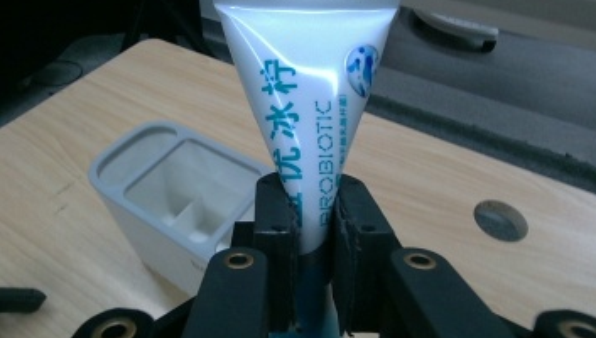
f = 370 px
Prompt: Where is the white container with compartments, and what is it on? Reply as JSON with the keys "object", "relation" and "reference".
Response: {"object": "white container with compartments", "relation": "on", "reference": "wooden table"}

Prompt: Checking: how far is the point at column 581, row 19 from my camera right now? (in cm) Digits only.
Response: 109.8

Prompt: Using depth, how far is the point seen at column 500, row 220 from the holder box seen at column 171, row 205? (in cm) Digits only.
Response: 32.0

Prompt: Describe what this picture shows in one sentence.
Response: A black gripper holds a white and teal tube above a light wooden table, with an open white and grey divided container standing behind it on the left.

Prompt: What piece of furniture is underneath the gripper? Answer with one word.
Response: table

